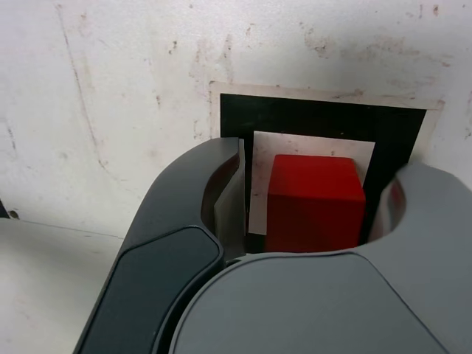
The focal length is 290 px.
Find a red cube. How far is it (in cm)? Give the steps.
Location: (315, 198)
Edge pixels: (267, 202), (364, 207)
Apparent span = √((364 - 267)² + (207 - 202)²) = 97 px
Real span ≈ 3.9 cm
Distance = focal length · real span / apparent span = 290 · 3.9 / 97 = 11.7 cm
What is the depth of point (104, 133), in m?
0.169
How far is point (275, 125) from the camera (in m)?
0.148
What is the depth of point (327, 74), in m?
0.130
